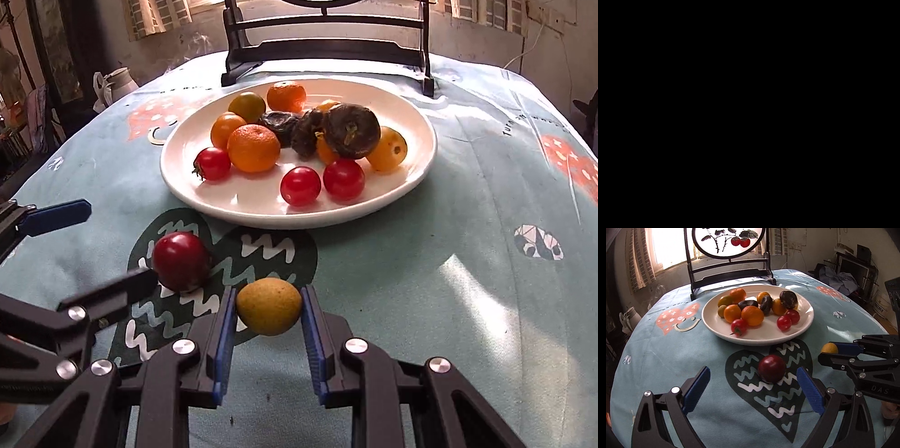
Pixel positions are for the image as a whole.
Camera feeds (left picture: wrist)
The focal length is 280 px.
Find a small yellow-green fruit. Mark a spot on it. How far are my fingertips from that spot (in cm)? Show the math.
Where the fingertips would meet: at (273, 300), depth ~ 12.9 cm
Small yellow-green fruit: at (268, 305), depth ~ 10.6 cm
Forward = object depth - fingertip depth = 10.6 - 12.9 = -2.3 cm
Right of the fingertips ~ -0.2 cm
Down from the fingertips ~ -0.4 cm
Straight-line distance = sqrt(forward**2 + right**2 + down**2) = sqrt((-2.3)**2 + (-0.2)**2 + (-0.4)**2) = 2.3 cm
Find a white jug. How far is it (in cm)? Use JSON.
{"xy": [113, 84], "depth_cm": 85.6}
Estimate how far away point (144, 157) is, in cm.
31.1
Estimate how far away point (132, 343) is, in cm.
15.5
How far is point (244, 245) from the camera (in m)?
0.195
